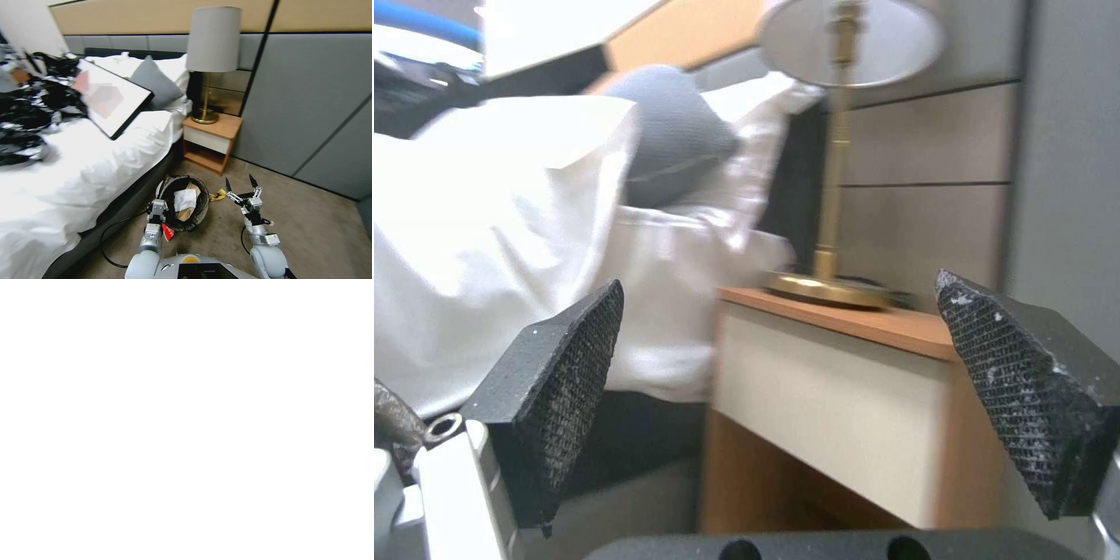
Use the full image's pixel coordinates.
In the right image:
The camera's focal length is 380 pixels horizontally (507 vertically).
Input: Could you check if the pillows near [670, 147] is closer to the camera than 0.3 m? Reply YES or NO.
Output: NO.
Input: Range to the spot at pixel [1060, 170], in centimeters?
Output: The estimated depth of the spot at pixel [1060, 170] from the camera is 59.0 cm.
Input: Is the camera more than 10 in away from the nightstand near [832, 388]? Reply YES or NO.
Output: YES.
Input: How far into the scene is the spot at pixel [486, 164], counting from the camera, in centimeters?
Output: The spot at pixel [486, 164] is at a depth of 49.8 cm.
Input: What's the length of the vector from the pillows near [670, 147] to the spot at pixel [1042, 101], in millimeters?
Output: Going straight from the pillows near [670, 147] to the spot at pixel [1042, 101] covers 599 mm.
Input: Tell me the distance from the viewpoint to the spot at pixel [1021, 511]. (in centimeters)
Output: Seen from the camera, the spot at pixel [1021, 511] lies at a depth of 62.9 cm.
